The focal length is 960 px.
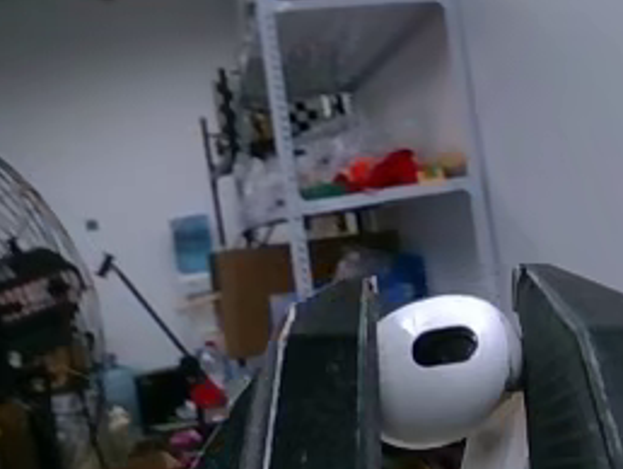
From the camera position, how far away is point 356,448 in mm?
66

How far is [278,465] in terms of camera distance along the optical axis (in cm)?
6.6

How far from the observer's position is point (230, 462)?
0.07m

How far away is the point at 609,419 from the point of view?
0.225 feet

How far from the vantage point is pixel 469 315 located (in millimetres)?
98

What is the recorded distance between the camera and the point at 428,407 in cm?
9.6

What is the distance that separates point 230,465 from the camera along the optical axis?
0.07 meters

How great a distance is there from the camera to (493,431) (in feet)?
0.37

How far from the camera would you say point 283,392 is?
2.84 inches

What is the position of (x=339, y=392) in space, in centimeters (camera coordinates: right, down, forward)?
(0.2, 1.2, 7.1)
